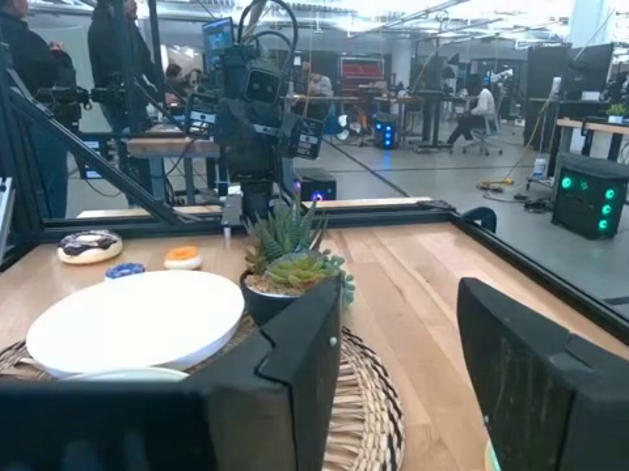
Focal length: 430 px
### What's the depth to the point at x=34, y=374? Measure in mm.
About 397 mm.

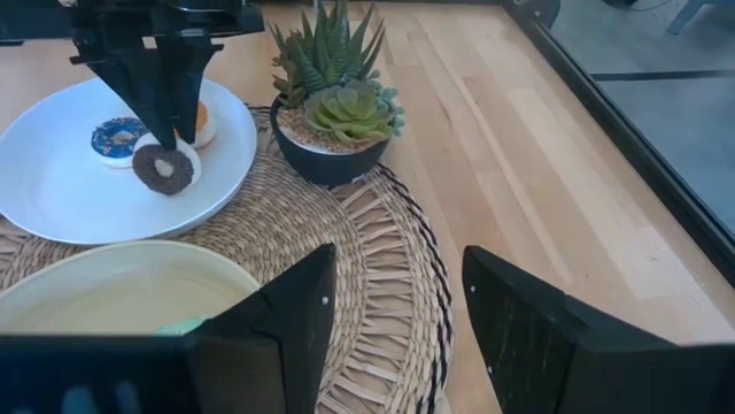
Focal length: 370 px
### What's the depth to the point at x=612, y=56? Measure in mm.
About 2199 mm.

